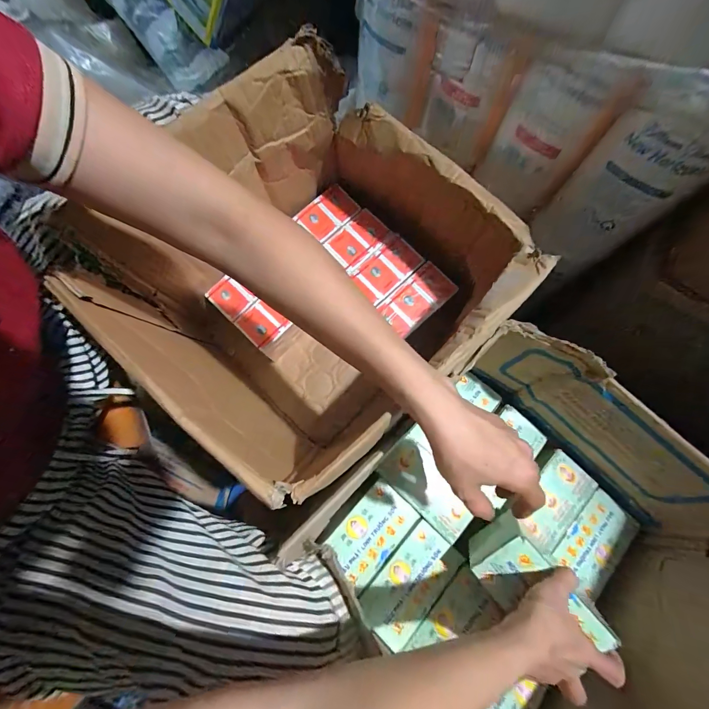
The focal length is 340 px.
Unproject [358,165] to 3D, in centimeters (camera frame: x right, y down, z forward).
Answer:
(0.5, -25.9, 46.6)

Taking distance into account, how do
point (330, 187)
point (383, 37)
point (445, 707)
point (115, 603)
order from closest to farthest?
1. point (445, 707)
2. point (115, 603)
3. point (383, 37)
4. point (330, 187)

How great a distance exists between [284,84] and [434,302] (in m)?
0.320

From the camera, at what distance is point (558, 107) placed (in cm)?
35.8

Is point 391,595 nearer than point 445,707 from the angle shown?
No

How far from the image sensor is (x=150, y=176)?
0.715 feet

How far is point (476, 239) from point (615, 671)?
46.1 cm

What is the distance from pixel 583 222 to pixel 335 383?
39.8cm

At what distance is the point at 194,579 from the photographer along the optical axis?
0.298 metres

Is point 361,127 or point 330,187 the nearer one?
point 361,127

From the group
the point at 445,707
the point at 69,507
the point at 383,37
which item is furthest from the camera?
the point at 383,37

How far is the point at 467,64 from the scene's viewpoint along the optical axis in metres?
0.346

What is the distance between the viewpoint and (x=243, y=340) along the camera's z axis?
55.8 centimetres

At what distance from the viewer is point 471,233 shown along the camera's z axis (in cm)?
41.6

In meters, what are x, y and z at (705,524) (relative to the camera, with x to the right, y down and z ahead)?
(0.406, 0.197, 0.393)

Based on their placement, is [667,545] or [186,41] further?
[186,41]

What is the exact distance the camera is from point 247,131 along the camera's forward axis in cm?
40.0

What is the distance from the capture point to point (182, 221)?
237 mm

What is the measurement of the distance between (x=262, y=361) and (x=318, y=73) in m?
0.391

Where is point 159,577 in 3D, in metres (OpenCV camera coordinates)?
(-0.169, 0.193, 0.295)

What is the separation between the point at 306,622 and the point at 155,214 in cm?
34.0

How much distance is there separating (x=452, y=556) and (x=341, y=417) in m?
0.243

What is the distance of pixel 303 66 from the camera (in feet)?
1.246
